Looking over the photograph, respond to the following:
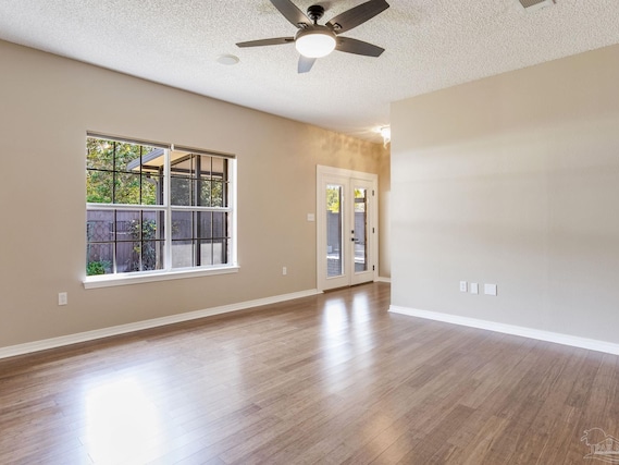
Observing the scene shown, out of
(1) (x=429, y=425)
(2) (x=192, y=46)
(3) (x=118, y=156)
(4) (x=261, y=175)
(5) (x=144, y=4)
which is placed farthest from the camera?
(4) (x=261, y=175)

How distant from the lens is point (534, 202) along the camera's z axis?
3.87m

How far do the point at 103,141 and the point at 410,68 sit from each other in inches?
133

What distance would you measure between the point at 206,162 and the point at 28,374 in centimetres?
297

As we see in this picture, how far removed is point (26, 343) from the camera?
3.26m

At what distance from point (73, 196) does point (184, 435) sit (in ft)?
8.92

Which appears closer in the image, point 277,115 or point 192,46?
point 192,46

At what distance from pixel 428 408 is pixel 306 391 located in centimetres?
81

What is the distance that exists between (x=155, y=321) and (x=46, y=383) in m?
1.51

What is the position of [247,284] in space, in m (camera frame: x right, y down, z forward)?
(-0.89, 0.74, 5.11)

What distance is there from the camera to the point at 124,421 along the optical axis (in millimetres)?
2139

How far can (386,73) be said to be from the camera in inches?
157

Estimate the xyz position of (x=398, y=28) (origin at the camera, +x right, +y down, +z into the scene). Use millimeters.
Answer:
(743, -1707, 3079)

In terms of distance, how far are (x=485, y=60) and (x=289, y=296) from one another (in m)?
3.96

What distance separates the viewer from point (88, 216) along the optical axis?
3.73 metres

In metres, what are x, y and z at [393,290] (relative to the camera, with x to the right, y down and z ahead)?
(1.12, 0.78, 4.96)

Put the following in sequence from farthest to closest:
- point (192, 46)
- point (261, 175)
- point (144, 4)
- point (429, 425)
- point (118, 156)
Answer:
point (261, 175) > point (118, 156) > point (192, 46) > point (144, 4) > point (429, 425)

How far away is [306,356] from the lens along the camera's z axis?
3244 millimetres

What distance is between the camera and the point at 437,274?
458cm

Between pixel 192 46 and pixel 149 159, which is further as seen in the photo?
pixel 149 159

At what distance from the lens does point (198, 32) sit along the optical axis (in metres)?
3.06

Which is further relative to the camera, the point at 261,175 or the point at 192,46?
the point at 261,175

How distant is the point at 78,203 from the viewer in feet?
11.8
